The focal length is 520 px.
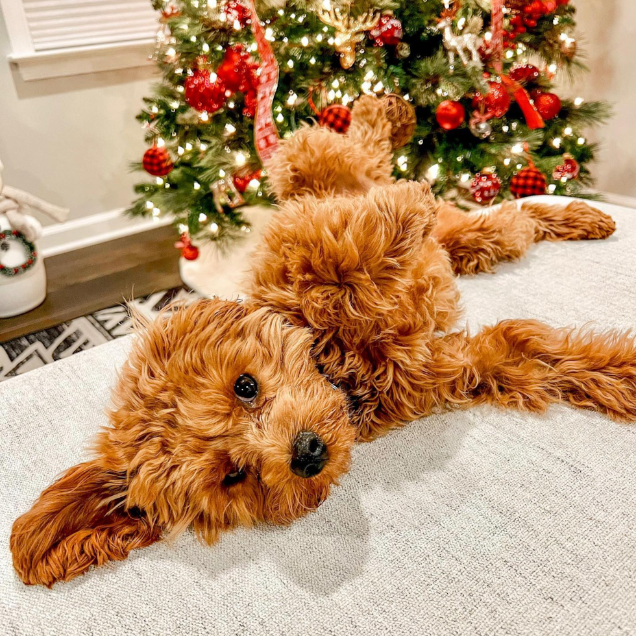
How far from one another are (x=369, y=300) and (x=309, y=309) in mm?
97

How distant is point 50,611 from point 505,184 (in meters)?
2.27

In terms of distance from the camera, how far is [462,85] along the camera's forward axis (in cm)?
194

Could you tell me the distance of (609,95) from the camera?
9.45ft

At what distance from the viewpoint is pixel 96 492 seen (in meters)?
0.70

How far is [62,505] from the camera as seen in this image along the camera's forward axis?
66cm

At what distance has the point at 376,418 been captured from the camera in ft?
2.86

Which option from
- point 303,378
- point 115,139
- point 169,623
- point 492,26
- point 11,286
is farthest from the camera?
point 115,139

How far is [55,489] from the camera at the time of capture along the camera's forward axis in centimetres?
67

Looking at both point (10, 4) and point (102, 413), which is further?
point (10, 4)

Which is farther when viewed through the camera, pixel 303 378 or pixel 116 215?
pixel 116 215

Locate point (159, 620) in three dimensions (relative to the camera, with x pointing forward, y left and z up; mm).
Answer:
(633, 192, -365)

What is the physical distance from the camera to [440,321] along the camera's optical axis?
1017 mm

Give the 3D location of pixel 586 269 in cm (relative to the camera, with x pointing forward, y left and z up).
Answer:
(125, -64, 12)

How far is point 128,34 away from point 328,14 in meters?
1.56

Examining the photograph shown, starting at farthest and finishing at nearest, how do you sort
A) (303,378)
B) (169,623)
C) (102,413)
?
(102,413)
(303,378)
(169,623)

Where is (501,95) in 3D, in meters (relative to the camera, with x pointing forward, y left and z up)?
(1.94, -0.68, 0.82)

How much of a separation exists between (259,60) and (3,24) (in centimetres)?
151

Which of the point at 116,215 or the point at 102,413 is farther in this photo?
the point at 116,215

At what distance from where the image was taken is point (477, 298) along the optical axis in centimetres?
121

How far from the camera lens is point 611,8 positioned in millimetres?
2721

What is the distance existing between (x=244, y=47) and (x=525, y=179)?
1.21 metres

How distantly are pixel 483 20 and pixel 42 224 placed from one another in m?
2.54
